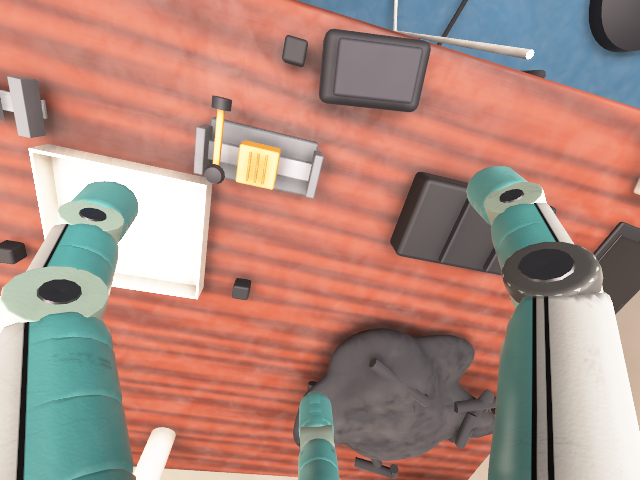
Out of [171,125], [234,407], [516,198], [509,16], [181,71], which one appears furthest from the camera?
[509,16]

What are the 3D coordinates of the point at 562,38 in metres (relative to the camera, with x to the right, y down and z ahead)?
(0.864, -0.718, 1.063)

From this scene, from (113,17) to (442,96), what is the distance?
16.80 inches

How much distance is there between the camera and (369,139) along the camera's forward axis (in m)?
0.437

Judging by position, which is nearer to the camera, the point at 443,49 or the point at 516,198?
the point at 516,198

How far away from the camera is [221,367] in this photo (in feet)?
2.058

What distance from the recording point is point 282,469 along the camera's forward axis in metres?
0.813

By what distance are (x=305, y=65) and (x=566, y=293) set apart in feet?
1.354

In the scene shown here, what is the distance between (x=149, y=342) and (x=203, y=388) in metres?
0.162

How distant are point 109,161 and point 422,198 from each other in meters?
0.441

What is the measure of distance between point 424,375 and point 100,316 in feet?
1.877

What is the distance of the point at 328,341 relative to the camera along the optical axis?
2.005ft

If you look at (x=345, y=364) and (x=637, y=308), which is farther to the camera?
(x=637, y=308)

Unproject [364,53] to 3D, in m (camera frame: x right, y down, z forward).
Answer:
(0.051, -0.214, 0.343)

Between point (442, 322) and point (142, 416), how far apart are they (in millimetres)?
700

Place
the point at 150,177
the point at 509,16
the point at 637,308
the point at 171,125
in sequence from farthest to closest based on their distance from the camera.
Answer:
the point at 637,308 → the point at 509,16 → the point at 150,177 → the point at 171,125

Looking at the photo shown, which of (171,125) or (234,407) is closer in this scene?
(171,125)

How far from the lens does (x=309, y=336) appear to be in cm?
60.2

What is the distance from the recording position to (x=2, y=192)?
17.35 inches

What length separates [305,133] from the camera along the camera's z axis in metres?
0.428

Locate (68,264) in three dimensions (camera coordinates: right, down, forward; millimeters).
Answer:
(-59, 6, 70)

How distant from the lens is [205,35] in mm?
370

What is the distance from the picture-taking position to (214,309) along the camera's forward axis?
559 mm
